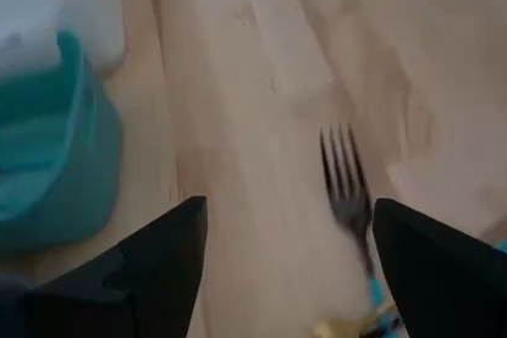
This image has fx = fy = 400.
Want the teal tray at (77, 160) closer to the image centre? Push it from which side, right or left?
left
Splitting the photo into two halves along a vertical line through the gripper, is the dark fork at (346, 193) found in the left or right part?
right
To spot the dark fork at (346, 193) near the beginning of an edge-to-edge sweep of the photo, should the sweep begin at the right or left edge?
right
